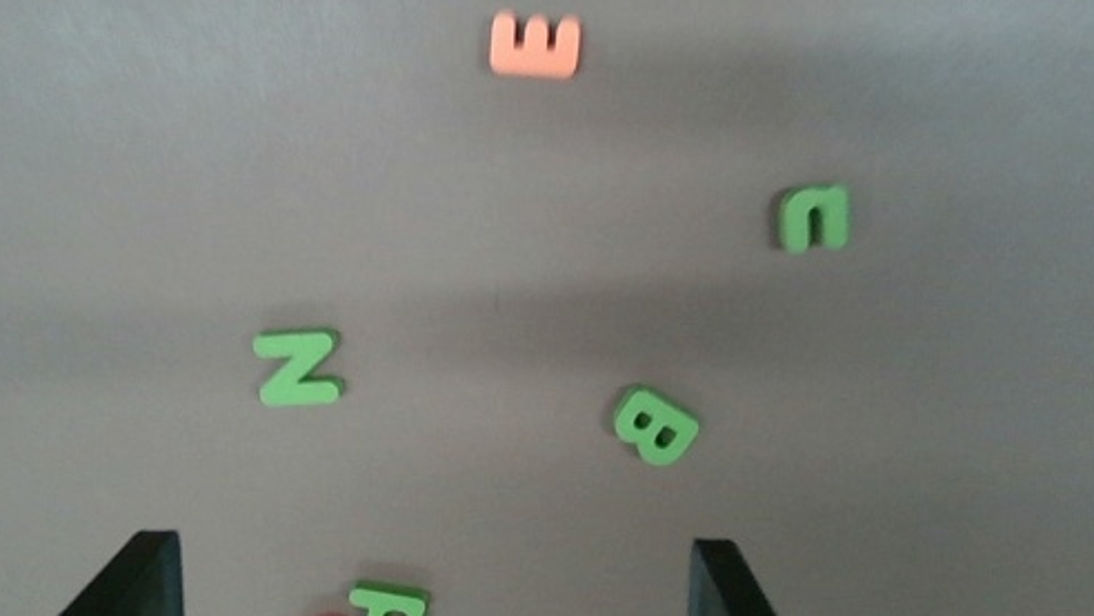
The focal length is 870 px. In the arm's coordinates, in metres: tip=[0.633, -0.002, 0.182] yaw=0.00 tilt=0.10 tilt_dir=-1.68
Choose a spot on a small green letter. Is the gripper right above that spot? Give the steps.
Small green letter: at (392, 605)
Going straight down, the gripper lands at: (470, 324)
Gap right in the picture ≈ -0.036 m
Gap up in the picture ≈ -0.122 m
Picture right, in the arm's axes = (cos(yaw), sin(yaw)) = (cos(0.00), sin(0.00)) = (1.000, 0.000)
Picture up, in the arm's axes = (-sin(yaw), cos(yaw)) = (0.000, 1.000)
Move = gap right × picture right + gap up × picture up = -0.036 × (1.000, 0.000) + (-0.122) × (0.000, 1.000) = (-0.036, -0.122) m
Target = tip + move = (0.633, -0.002) + (-0.036, -0.122) = (0.597, -0.124) m
Length of the move = √((-0.036)² + (-0.122)²) = 0.127 m
Lined up (within 0.02 m)? 0.127 ≥ 0.02, so no
